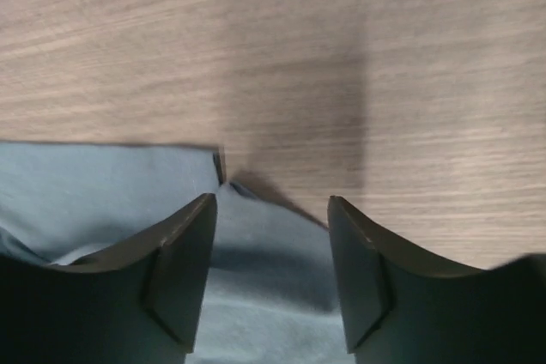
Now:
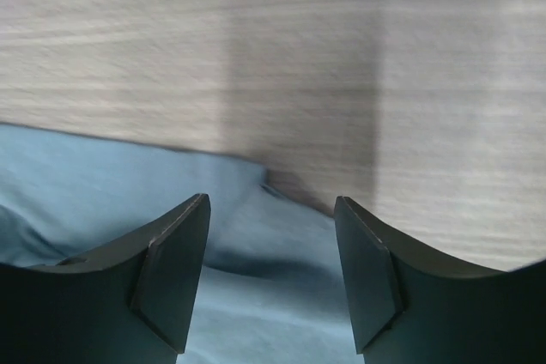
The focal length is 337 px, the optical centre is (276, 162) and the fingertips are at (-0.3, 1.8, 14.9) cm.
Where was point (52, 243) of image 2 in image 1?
[34, 250]
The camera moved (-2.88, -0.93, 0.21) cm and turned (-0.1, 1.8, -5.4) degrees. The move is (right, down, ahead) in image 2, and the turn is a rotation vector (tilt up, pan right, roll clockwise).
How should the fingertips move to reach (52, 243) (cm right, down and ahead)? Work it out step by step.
Match in image 1: (34, 250)
Lens distortion: small
With the camera's turn undone = (34, 250) rotated by (0.1, -1.8, 5.4) degrees = (10, 227)
Parallax in x = 10 − 52 = -42 px
Pixels from centre = 10 − 276 = -266 px
Depth = (focal length × move right − pixels from centre × move ahead) / parallax = (337 × (-2.88) − (-266) × 0.21) / (-42) = (-970.56 − (-55.86)) / (-42) = -914.7 / (-42) = 21.8 cm
Right of the camera = (x − centre x) × depth / focal length = (52 − 276) × 21.8 / 337 = -14.5 cm
Down from the camera = (y − centre y) × depth / focal length = (243 − 162) × 21.8 / 337 = 5.2 cm
Offset = (right, down, depth) − fingertips = (-14.5, 5.2, 21.8) − (-0.3, 1.8, 14.9) = (-14.2, 3.4, 6.9) cm
Between the fingers? no
